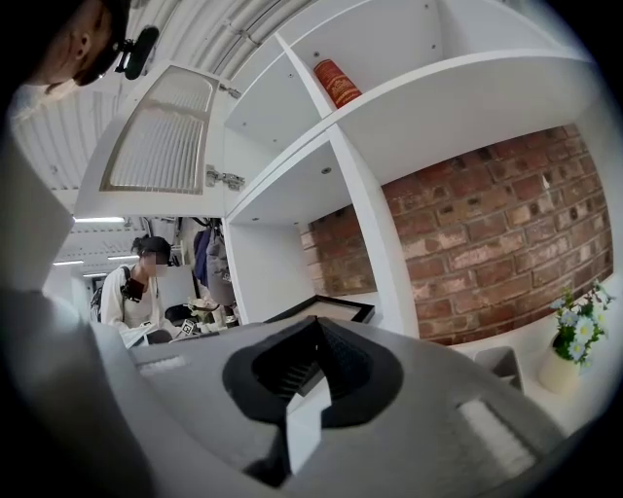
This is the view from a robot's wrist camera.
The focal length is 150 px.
Question: What depth does the camera see the spot at 314,308 at? Answer in centimeters.
Answer: 23.3

Question: How far off is the spot at 349,291 from whoever took this picture? Answer in centimeters.
Answer: 47.2

Question: How long would a straight line from the spot at 349,291 to the spot at 309,308 be? Answer in centimeters.
Answer: 27.5

Question: Check if the spot at 186,282 is closer to camera than the spot at 309,308. (yes/no)
Answer: No.

Question: Please report the distance between the lens and the spot at 307,257. Answer in centimeters.
Answer: 57.0

Question: please estimate depth for the spot at 189,263
Answer in centimeters.
Answer: 213.7

